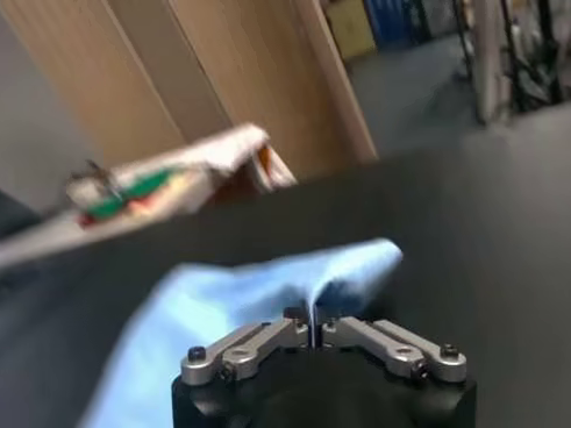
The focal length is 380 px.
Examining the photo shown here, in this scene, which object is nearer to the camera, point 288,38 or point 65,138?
point 288,38

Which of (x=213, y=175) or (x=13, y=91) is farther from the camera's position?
(x=13, y=91)

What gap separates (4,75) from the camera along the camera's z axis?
320.8cm

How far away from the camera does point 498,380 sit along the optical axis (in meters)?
0.204

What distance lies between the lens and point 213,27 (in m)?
1.695

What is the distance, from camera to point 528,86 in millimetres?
1914

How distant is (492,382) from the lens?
20.6 cm

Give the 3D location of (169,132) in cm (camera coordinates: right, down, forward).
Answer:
(-68.6, -48.4, 227.6)

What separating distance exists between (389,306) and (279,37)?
1721mm

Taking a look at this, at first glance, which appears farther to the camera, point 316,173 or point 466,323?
point 316,173

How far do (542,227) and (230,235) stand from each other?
37.2cm

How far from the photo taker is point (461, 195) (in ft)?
1.218

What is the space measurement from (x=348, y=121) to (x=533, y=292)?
1.583m

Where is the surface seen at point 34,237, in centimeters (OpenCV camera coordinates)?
(-80.5, 7.7, 122.8)

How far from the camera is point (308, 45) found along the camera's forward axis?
1.798 metres

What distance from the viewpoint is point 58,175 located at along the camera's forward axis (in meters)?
3.542

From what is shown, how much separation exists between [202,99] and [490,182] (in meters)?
1.739
